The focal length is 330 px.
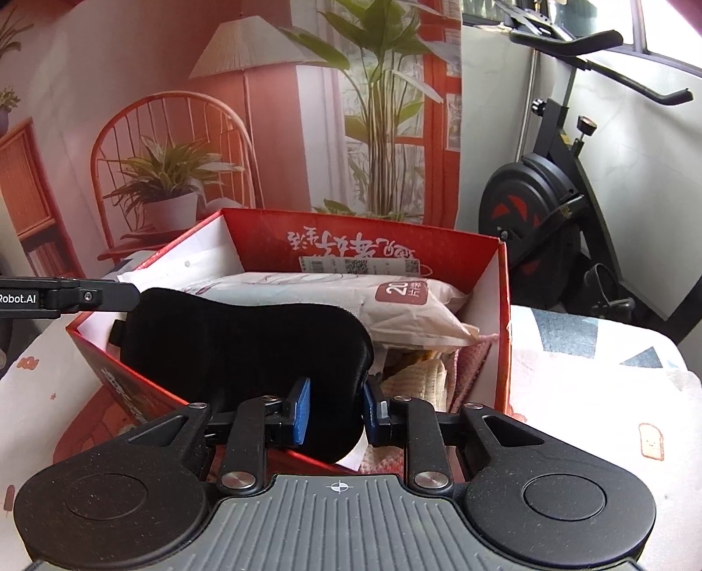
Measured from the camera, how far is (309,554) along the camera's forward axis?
0.040 meters

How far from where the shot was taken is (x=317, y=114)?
62.1 cm

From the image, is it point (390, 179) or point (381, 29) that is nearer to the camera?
point (381, 29)

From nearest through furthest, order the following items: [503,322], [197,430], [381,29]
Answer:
[197,430] → [503,322] → [381,29]

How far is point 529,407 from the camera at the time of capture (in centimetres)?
26.2

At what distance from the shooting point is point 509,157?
104.5 cm

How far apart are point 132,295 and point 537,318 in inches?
17.01

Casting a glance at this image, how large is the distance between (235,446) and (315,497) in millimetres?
26

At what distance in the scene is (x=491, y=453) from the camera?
63mm

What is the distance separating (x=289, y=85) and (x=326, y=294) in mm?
593

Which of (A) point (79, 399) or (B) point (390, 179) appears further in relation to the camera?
(B) point (390, 179)

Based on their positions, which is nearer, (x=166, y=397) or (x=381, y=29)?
(x=166, y=397)

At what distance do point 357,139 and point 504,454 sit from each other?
73.3 centimetres

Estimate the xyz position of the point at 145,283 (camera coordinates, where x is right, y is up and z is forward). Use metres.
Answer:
(-0.181, 0.023, 0.274)

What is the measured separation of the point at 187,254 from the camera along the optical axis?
31.9 cm

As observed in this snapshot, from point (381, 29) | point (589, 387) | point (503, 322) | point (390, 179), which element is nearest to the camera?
point (503, 322)

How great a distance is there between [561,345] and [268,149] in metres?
0.665

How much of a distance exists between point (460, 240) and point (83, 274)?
925 millimetres

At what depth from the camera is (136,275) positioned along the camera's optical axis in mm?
264

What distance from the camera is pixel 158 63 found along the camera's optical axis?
1.536 ft

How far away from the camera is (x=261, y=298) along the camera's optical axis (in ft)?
0.717

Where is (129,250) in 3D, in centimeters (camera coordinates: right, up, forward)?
(-53.8, 14.7, 72.2)

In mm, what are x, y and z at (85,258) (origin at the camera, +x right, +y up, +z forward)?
(-678, 130, 691)
